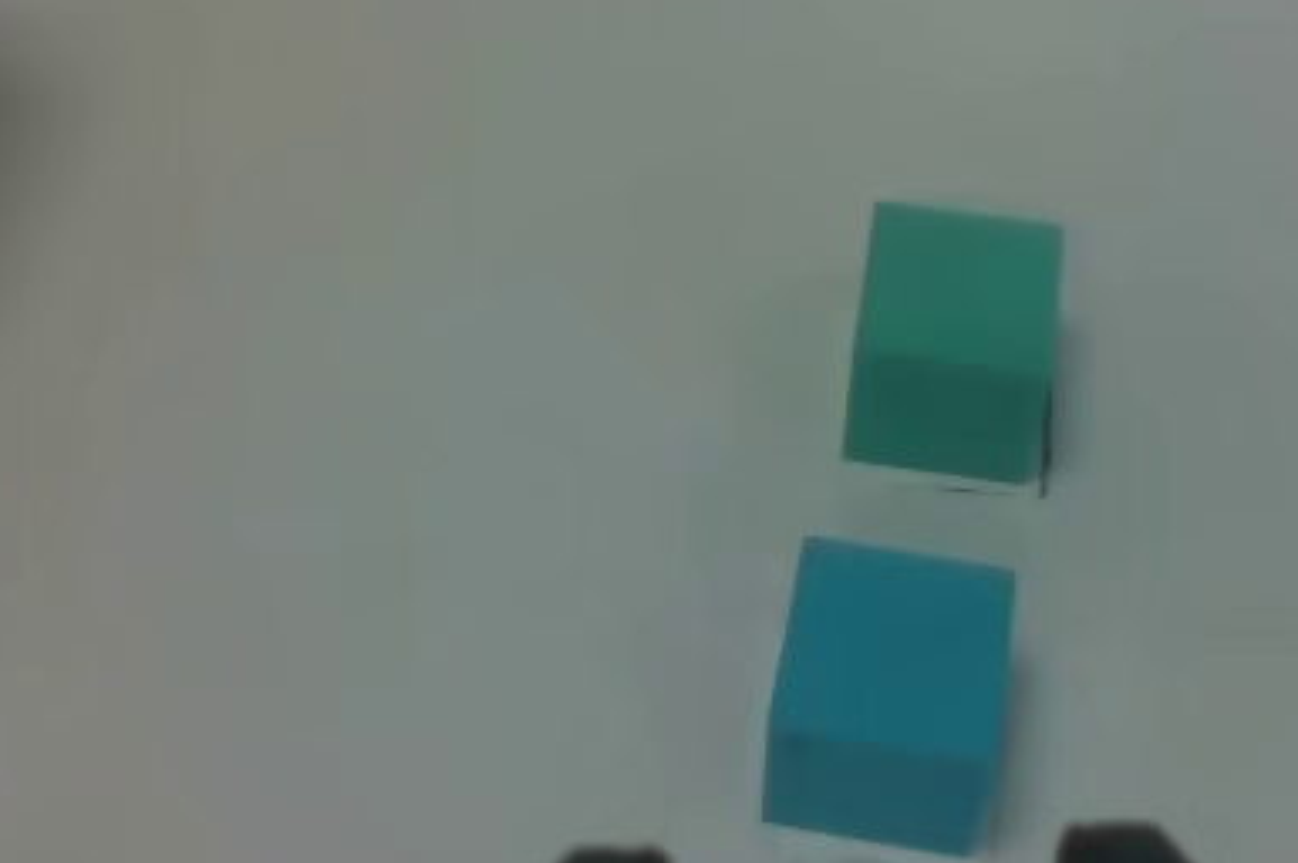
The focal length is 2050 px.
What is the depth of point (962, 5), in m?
0.541
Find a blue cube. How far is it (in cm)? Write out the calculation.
Position in the image: (888, 689)
Endpoints: (870, 841), (915, 555)
Span in pixels = √((915 − 870)² + (841 − 555)²) = 290 px
Physical span ≈ 5.4 cm
Distance from the camera = focal length × physical span / span in pixels = 2050 × 5.4 / 290 = 38.2 cm
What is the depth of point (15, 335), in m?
0.456
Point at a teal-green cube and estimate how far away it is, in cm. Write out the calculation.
Position in the image: (955, 335)
Endpoints: (942, 473), (973, 212)
Span in pixels = √((973 − 942)² + (473 − 212)²) = 263 px
Physical span ≈ 5.6 cm
Distance from the camera = focal length × physical span / span in pixels = 2050 × 5.6 / 263 = 43.7 cm
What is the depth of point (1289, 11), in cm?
54.5
